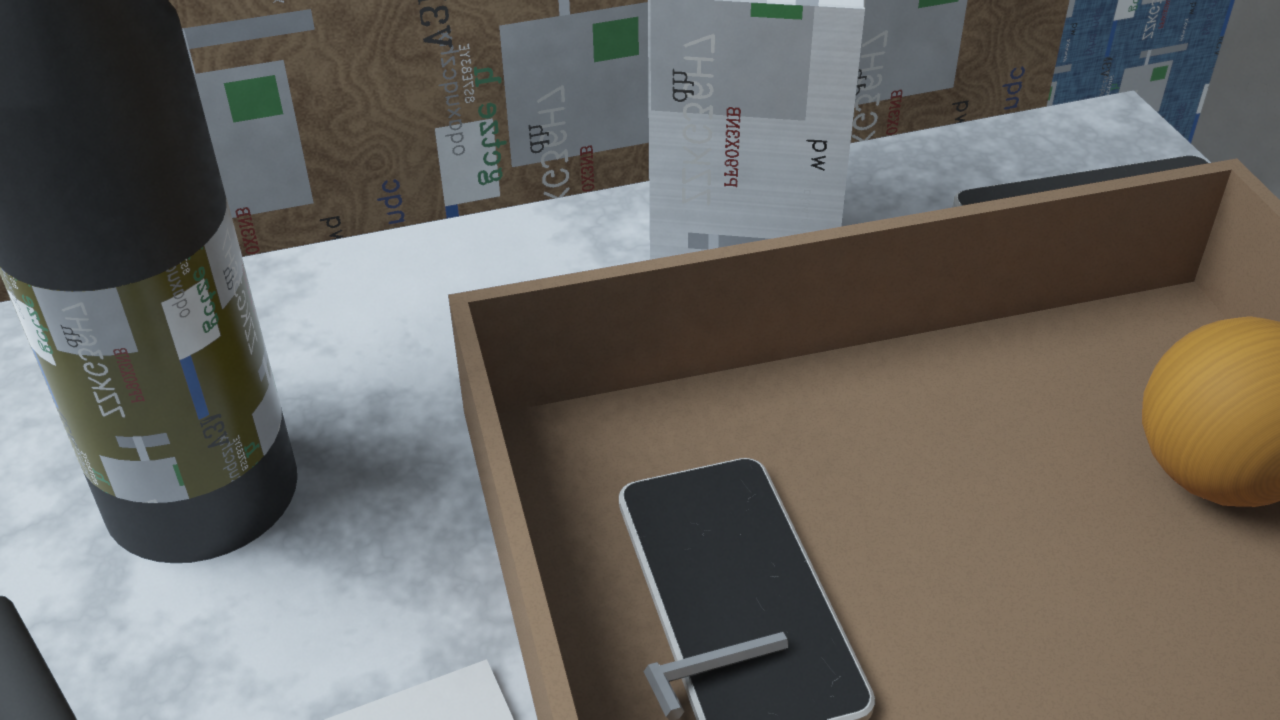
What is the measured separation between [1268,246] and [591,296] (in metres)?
0.330

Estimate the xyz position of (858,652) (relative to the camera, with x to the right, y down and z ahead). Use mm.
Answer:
(89, 119, 564)

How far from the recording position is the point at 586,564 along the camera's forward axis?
0.600m

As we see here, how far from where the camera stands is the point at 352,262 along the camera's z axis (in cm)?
76.1

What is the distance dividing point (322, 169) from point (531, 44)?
15.2 cm

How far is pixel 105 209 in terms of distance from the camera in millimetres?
482

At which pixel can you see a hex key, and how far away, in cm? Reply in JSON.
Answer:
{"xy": [705, 664], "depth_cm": 54.1}

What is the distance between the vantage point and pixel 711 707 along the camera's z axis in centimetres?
53.6

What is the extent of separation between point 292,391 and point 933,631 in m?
0.330

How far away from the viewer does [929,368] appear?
68.9 centimetres

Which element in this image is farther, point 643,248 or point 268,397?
point 643,248

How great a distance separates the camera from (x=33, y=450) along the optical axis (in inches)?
25.91

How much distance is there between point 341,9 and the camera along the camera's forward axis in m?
0.800

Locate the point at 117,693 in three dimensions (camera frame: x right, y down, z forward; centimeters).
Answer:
(-21.1, 13.5, 55.7)

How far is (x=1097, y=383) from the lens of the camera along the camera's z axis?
0.680m

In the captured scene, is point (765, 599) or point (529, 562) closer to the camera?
point (529, 562)

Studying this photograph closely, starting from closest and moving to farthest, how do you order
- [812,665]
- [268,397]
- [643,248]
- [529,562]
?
[529,562], [812,665], [268,397], [643,248]

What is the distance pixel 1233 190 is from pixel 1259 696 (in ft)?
0.870
